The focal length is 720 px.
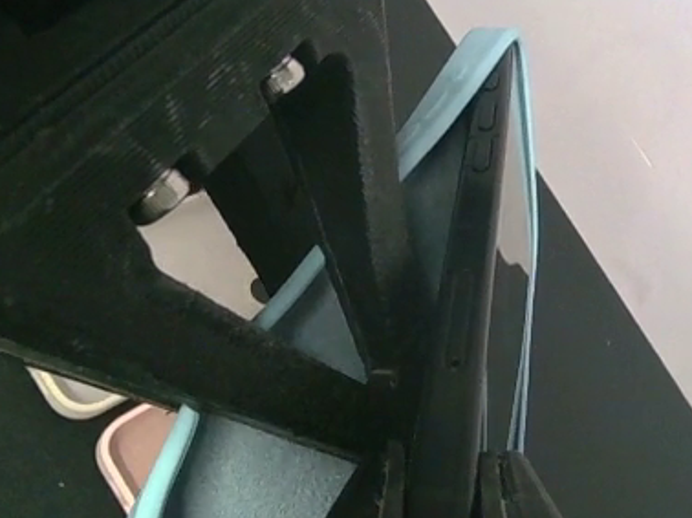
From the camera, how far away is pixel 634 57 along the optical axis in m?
0.475

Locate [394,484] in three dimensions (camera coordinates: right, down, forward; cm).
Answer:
(0.6, 2.6, 8.2)

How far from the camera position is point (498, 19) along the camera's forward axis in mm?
547

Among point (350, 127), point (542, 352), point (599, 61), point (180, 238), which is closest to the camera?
point (350, 127)

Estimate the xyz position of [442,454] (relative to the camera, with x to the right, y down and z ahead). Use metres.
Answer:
(0.012, 0.023, 0.085)

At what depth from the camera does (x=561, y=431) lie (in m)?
0.437

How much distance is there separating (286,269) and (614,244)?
458 mm

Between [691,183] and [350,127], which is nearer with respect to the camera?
[350,127]

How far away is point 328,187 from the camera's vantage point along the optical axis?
0.330 feet

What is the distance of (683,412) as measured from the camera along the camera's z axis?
50.6cm

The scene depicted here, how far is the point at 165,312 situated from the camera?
73 millimetres

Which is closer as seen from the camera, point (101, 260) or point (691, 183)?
point (101, 260)

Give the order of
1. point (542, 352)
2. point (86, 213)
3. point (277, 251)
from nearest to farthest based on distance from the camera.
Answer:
point (86, 213) → point (277, 251) → point (542, 352)

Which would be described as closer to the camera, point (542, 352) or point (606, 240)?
point (542, 352)

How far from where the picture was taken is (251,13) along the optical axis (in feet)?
0.246

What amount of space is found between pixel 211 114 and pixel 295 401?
3.8 cm

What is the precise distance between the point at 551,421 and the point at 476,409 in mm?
374

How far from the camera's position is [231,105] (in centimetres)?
7.5

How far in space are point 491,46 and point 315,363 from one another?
0.311ft

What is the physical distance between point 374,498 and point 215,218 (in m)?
0.313

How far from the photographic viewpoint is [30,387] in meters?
0.304

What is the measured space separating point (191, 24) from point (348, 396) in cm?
5.3

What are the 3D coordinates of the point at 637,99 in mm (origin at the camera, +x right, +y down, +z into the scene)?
(205, -112, 481)
